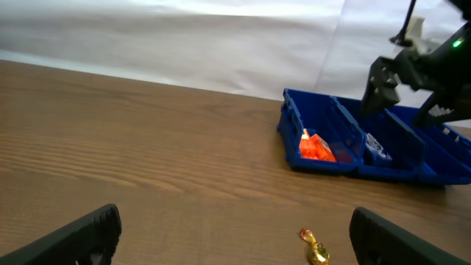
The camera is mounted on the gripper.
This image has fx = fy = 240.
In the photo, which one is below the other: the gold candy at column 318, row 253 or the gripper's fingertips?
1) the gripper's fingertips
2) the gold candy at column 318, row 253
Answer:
2
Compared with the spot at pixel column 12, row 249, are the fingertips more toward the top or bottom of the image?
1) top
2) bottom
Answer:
1
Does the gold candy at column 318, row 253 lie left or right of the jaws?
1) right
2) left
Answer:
1
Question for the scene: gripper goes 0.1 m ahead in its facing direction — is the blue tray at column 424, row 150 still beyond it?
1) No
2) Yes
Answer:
2
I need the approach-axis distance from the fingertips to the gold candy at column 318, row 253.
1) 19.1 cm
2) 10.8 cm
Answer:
2
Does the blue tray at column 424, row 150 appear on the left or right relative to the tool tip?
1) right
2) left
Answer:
1
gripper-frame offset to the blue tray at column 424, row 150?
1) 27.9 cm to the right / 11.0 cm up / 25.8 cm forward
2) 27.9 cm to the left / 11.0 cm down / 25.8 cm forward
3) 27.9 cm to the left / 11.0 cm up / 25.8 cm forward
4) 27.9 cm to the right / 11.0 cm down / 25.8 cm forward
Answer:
4
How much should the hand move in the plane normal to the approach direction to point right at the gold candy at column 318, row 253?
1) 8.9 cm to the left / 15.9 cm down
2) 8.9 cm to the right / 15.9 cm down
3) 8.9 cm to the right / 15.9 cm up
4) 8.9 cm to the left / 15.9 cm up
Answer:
2
